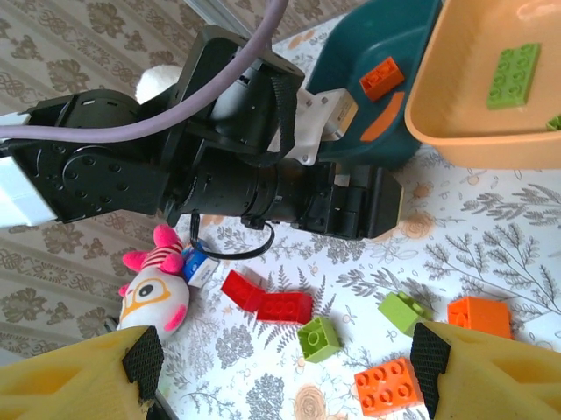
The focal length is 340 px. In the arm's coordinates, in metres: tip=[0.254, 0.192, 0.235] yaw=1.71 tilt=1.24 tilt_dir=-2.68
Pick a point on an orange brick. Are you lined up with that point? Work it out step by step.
Orange brick: pixel (387, 76)
Where the gripper would land if lowered straight down: (512, 418)
Offset right in the image ≈ 0.009 m (measured parallel to the ground, though from here the point appears left of the landing spot)
Offset up in the image ≈ 0.363 m
Image right, in the arm's axes = (cos(yaw), sin(yaw)) = (cos(1.71), sin(1.71)) = (-0.139, 0.990)
Image up, in the arm's axes = (-sin(yaw), cos(yaw)) = (-0.990, -0.139)
Move = offset right · image right + offset up · image up = 0.009 · (-0.139, 0.990) + 0.363 · (-0.990, -0.139) = (-0.361, -0.042) m
New position = tip + move = (0.254, 0.192) + (-0.361, -0.042) = (-0.107, 0.150) m
Length of the move = √((-0.361)² + (-0.042)²) = 0.363 m
Lined up (within 0.02 m)? 0.363 ≥ 0.02, so no
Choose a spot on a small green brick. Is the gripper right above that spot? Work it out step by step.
Small green brick: pixel (513, 78)
Where the gripper would land if lowered straight down: (512, 418)
Offset right in the image ≈ 0.111 m
Offset up in the image ≈ 0.258 m
Image right, in the arm's axes = (cos(yaw), sin(yaw)) = (cos(1.71), sin(1.71)) = (-0.139, 0.990)
Image up, in the arm's axes = (-sin(yaw), cos(yaw)) = (-0.990, -0.139)
Move = offset right · image right + offset up · image up = 0.111 · (-0.139, 0.990) + 0.258 · (-0.990, -0.139) = (-0.271, 0.074) m
New position = tip + move = (0.254, 0.192) + (-0.271, 0.074) = (-0.017, 0.266) m
Length of the move = √((-0.271)² + 0.074²) = 0.281 m
Lined up (within 0.02 m)? 0.281 ≥ 0.02, so no
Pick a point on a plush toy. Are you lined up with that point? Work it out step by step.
Plush toy: pixel (156, 297)
Where the gripper would land if lowered straight down: (512, 418)
Offset right in the image ≈ -0.377 m
Offset up in the image ≈ 0.179 m
Image right, in the arm's axes = (cos(yaw), sin(yaw)) = (cos(1.71), sin(1.71)) = (-0.139, 0.990)
Image up, in the arm's axes = (-sin(yaw), cos(yaw)) = (-0.990, -0.139)
Move = offset right · image right + offset up · image up = -0.377 · (-0.139, 0.990) + 0.179 · (-0.990, -0.139) = (-0.125, -0.398) m
New position = tip + move = (0.254, 0.192) + (-0.125, -0.398) = (0.129, -0.206) m
Length of the move = √((-0.125)² + (-0.398)²) = 0.417 m
Lined up (within 0.02 m)? 0.417 ≥ 0.02, so no
